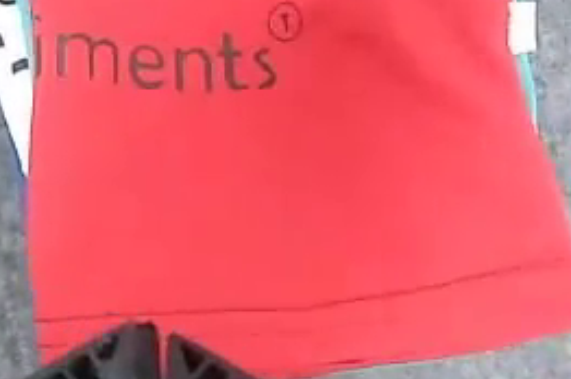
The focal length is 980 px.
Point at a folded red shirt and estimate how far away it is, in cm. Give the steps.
Pixel: (282, 64)
Opposite edges: (23, 90), (519, 32)
Size in pixels = √((519 − 23)² + (90 − 32)²) = 499 px
Real size ≈ 13.6 cm
Depth = focal length × real size ÷ size in pixels = 980 × 13.6 ÷ 499 = 26.7 cm
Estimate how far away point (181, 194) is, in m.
0.255
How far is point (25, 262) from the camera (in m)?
0.311
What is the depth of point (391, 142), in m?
0.268
